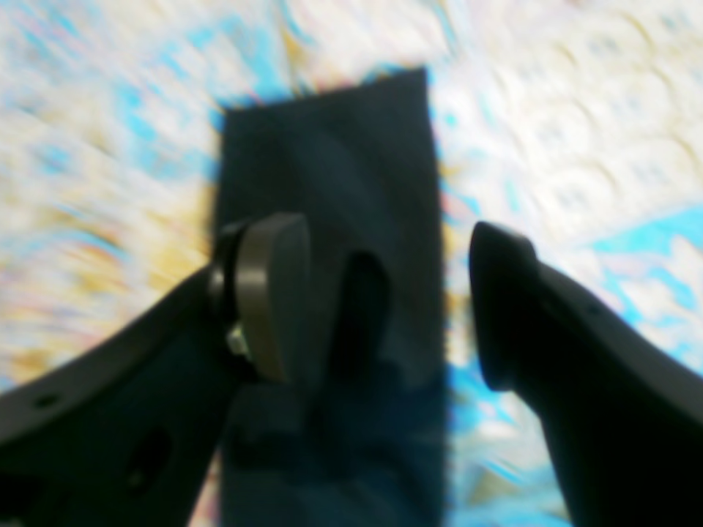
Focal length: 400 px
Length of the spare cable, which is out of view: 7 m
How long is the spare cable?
The spare cable is 7 m long.

Given the point @ x=330, y=175 and the surface at x=151, y=368, return the one closer to the camera.
The surface at x=151, y=368

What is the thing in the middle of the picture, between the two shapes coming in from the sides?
It is a dark, flat strip with a straight top edge that looks like cloth.

Could you estimate how far the surface at x=369, y=89 is from the camera? A rough figure will do.
19 cm

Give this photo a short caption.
Gripper poised over dark strip

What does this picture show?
A blurry close-up shows two dark gripper fingers on either side of a dark, flat, fabric-like strip lying on a colourful patterned surface.

